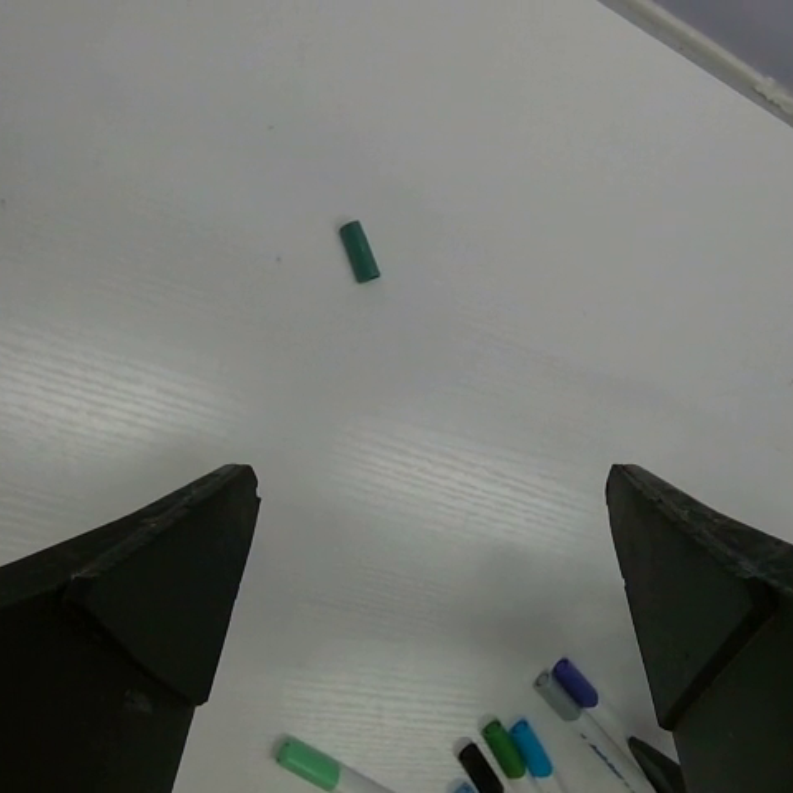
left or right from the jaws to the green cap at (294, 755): Left.
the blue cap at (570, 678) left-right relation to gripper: Right.
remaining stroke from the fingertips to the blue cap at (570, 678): 1 in.
